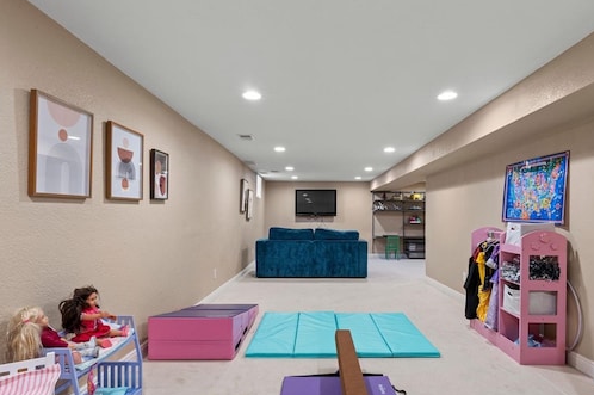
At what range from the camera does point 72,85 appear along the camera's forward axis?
7.24 ft

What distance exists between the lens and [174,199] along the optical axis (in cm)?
369

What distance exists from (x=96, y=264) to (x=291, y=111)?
231cm

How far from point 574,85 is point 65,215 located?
11.1 feet

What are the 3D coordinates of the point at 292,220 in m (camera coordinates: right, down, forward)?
(-0.11, 0.78, 10.69)

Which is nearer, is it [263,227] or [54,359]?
[54,359]

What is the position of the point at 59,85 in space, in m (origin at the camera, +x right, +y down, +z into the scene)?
(-1.43, -0.67, 2.10)

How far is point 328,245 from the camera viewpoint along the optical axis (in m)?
6.54

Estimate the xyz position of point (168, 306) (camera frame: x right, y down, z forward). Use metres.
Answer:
(-1.34, 1.15, 3.45)

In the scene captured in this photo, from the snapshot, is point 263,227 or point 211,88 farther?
point 263,227

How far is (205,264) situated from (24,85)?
127 inches

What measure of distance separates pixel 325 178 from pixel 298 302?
5.54 m

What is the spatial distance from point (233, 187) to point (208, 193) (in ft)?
4.65

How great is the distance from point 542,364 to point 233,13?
11.7 ft

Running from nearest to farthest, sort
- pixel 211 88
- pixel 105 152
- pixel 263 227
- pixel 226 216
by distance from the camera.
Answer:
pixel 105 152 → pixel 211 88 → pixel 226 216 → pixel 263 227

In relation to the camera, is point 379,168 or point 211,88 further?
point 379,168

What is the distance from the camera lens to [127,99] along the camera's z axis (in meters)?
2.81

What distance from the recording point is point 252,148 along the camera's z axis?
5590 mm

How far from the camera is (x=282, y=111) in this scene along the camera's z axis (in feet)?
11.8

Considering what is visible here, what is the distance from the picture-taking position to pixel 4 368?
147 centimetres

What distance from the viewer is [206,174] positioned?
15.6 feet

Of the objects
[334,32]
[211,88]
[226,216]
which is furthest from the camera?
[226,216]

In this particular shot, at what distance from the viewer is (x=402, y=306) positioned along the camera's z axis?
4.48 metres
